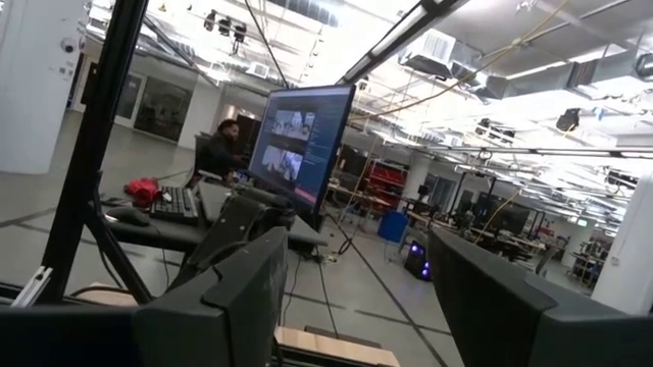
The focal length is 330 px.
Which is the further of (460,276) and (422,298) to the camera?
(422,298)

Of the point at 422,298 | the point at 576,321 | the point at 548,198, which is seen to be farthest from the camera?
the point at 548,198

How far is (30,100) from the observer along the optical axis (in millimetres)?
3278

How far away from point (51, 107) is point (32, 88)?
0.22m

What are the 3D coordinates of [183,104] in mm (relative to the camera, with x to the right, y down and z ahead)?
(-2270, -1259, 5184)

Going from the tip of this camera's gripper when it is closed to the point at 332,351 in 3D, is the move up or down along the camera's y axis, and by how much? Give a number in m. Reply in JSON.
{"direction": "down", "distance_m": 0.381}

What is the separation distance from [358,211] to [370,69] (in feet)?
9.73

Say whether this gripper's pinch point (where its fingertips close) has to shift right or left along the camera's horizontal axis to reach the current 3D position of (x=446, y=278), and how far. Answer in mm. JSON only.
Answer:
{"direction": "right", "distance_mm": 22}

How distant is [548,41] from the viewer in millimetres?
3387

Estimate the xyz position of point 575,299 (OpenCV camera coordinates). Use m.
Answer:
(0.046, 0.021, 0.061)

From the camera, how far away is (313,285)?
343.0 cm

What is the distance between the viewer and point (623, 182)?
517.7 centimetres

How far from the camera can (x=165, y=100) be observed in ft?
16.89

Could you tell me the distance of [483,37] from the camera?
356.0 centimetres

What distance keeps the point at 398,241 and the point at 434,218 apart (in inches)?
29.48

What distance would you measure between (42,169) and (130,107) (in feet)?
6.24

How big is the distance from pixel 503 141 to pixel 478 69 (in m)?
2.12

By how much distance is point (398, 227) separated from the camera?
5905mm

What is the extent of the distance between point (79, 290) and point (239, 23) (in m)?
5.12

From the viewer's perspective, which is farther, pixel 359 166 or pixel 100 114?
pixel 359 166

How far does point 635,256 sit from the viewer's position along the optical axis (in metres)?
4.32

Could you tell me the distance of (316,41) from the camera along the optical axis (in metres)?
4.73

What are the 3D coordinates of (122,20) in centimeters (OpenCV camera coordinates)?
(-34.0, -27.2, 54.4)

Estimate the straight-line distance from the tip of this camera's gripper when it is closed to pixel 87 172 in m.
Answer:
0.62

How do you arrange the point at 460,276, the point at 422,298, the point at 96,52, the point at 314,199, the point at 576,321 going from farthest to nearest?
the point at 96,52 > the point at 422,298 > the point at 314,199 > the point at 460,276 > the point at 576,321

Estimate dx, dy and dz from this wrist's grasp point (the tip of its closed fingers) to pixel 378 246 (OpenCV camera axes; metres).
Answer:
(0.876, 1.064, 5.704)

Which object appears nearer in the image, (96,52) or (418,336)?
(418,336)
